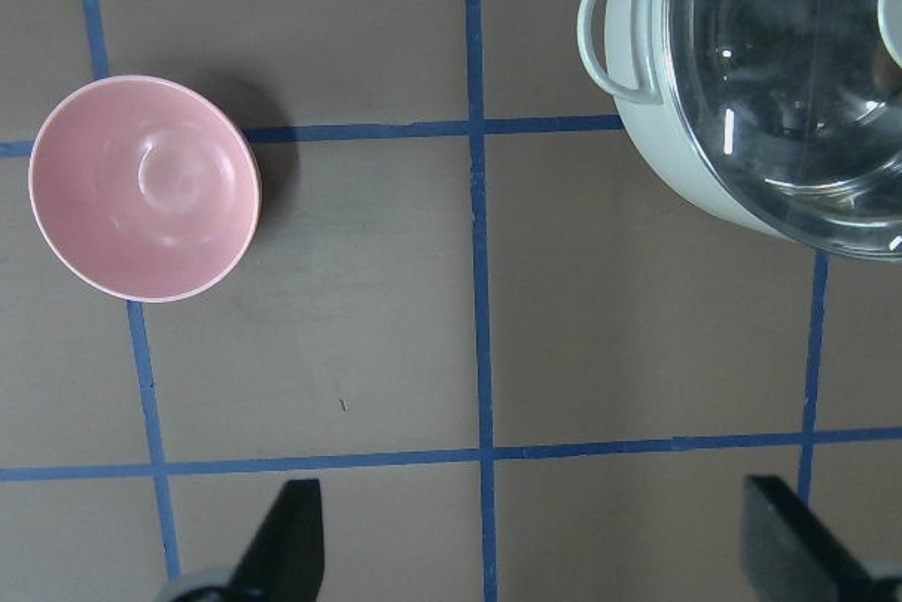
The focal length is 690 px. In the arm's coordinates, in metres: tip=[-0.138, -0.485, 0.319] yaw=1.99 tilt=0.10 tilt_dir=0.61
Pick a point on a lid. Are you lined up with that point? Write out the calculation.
Lid: pixel (813, 124)
Spot straight below the gripper: (483, 237)
Gap right in the image ≈ 0.198 m
Gap up in the image ≈ 0.076 m
Image right, in the arm's axes = (cos(yaw), sin(yaw)) = (cos(1.99), sin(1.99)) = (-0.407, 0.913)
Image up, in the arm's axes = (-sin(yaw), cos(yaw)) = (-0.913, -0.407)
Move = gap right · image right + gap up · image up = 0.198 · (-0.407, 0.913) + 0.076 · (-0.913, -0.407) = (-0.150, 0.150) m
Target = tip + move = (-0.138, -0.485) + (-0.150, 0.150) = (-0.288, -0.335) m
Length of the move = √((-0.150)² + 0.150²) = 0.212 m
Lined up (within 0.02 m)? 0.212 ≥ 0.02, so no
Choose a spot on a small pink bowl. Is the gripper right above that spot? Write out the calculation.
Small pink bowl: pixel (145, 176)
Spot straight below the gripper: (483, 237)
Gap right in the image ≈ -0.221 m
Gap up in the image ≈ 0.045 m
Image right, in the arm's axes = (cos(yaw), sin(yaw)) = (cos(1.99), sin(1.99)) = (-0.407, 0.913)
Image up, in the arm's axes = (-sin(yaw), cos(yaw)) = (-0.913, -0.407)
Move = gap right · image right + gap up · image up = -0.221 · (-0.407, 0.913) + 0.045 · (-0.913, -0.407) = (0.049, -0.220) m
Target = tip + move = (-0.138, -0.485) + (0.049, -0.220) = (-0.089, -0.705) m
Length of the move = √(0.049² + (-0.220)²) = 0.225 m
Lined up (within 0.02 m)? 0.225 ≥ 0.02, so no
